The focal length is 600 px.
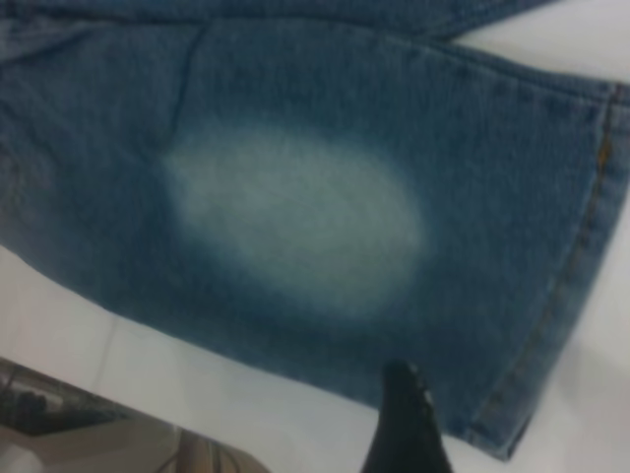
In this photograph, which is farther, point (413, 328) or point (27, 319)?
point (27, 319)

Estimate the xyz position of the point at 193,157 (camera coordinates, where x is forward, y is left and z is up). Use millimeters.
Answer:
(390, 75, 55)

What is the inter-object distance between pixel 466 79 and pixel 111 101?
230 millimetres

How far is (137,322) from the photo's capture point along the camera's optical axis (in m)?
0.398

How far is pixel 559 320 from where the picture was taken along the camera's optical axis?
29.3 cm

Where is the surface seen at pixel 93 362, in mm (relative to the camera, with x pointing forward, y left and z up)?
(414, 148, -83)

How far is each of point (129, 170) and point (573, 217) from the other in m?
0.271

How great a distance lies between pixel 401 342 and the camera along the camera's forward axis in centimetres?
32.4

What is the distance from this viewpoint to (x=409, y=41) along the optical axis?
1.119 feet

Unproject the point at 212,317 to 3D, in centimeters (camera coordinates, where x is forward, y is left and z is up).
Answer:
(37.3, 6.1, -4.7)

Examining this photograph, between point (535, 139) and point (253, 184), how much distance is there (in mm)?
166

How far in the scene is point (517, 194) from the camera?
0.310 metres

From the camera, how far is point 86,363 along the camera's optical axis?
41.6 centimetres

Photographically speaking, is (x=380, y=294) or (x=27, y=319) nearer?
(x=380, y=294)

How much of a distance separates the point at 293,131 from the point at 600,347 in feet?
0.674

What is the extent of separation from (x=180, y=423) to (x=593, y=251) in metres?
0.257

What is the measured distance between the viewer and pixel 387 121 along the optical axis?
1.123 feet

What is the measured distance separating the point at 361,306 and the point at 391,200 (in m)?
0.062

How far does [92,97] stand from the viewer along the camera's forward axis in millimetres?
409

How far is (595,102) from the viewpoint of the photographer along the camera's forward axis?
0.295 m

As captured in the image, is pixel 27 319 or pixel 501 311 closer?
pixel 501 311
